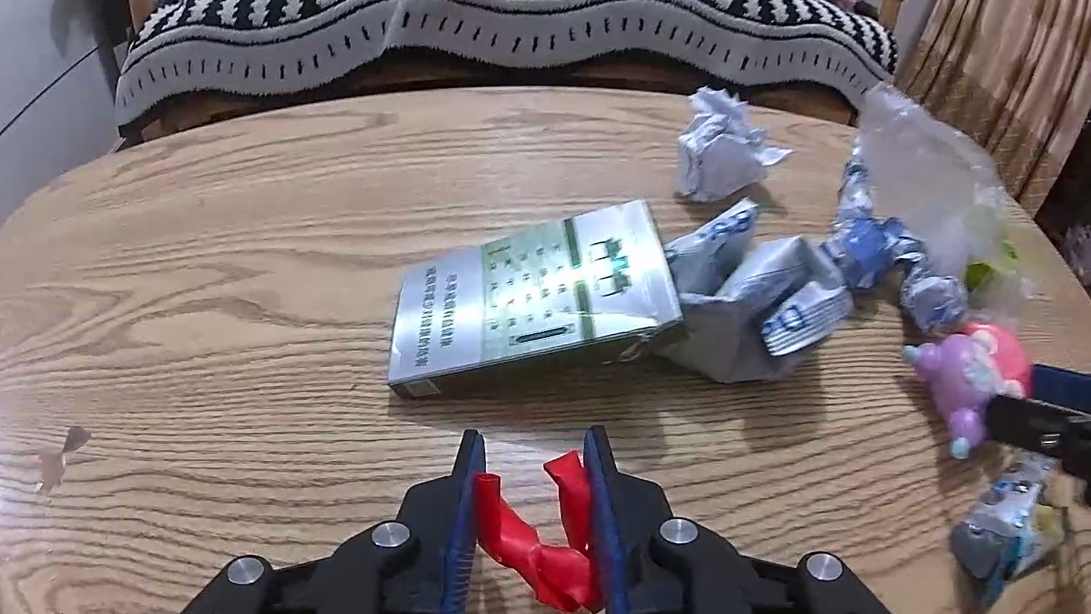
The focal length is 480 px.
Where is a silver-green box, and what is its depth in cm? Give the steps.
Position in the image: (534, 293)
Endpoints: (391, 336), (668, 270)
Apparent size = √((668 − 391)² + (336 − 270)²) = 285 px
Real size ≈ 10.1 cm
Depth = focal length × real size ÷ apparent size = 480 × 10.1 ÷ 285 = 17.0 cm
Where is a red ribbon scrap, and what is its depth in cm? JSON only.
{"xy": [539, 559], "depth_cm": 9.4}
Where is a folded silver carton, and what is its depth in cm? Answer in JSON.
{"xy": [753, 308], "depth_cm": 15.5}
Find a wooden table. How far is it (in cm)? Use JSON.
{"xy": [212, 285], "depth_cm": 20.0}
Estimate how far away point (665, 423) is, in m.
0.168
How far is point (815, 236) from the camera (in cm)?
24.7
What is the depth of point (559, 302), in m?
0.158
